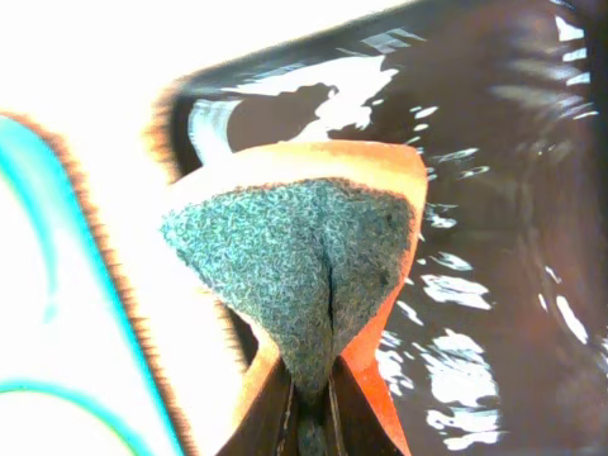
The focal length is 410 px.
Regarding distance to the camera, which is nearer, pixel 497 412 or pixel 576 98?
pixel 576 98

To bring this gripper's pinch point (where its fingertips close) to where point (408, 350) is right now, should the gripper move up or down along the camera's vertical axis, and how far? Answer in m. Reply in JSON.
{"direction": "down", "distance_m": 0.030}

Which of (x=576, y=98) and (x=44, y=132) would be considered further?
(x=44, y=132)

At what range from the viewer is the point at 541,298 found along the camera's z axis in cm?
19.3

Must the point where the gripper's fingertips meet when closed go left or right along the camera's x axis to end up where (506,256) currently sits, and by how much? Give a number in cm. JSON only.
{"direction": "right", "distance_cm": 9.4}

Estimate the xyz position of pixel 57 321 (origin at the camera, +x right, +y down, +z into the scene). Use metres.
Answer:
(-0.150, 0.057, 0.251)

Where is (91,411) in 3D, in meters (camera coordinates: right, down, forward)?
(-0.138, 0.119, 0.268)

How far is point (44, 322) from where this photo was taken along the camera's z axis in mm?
253

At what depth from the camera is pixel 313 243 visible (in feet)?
0.258

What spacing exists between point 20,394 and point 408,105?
0.989ft

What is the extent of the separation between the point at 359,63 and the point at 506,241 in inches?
4.15

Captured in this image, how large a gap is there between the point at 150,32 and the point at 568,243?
8.55 inches

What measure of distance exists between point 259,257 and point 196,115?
14.2cm

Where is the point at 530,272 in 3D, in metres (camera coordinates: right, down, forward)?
(0.106, 0.021, 0.191)

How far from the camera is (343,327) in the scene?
8.4 centimetres

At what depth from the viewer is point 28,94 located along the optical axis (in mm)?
214

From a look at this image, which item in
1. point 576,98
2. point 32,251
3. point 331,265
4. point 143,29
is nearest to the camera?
point 331,265

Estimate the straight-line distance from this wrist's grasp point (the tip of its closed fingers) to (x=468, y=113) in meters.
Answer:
0.137

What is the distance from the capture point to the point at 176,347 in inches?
9.58

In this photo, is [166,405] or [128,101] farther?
[166,405]

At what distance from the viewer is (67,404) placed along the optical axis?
0.886 feet

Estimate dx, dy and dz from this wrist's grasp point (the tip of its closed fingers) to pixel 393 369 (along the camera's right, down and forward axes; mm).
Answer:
(47, 42, 125)

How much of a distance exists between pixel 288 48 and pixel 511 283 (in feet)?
0.495

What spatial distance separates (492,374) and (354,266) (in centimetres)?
17.0

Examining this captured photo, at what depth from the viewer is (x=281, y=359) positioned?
0.086 m

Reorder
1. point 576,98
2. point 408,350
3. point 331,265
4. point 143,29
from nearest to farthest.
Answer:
point 331,265 < point 576,98 < point 143,29 < point 408,350

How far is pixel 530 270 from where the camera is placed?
0.626 ft
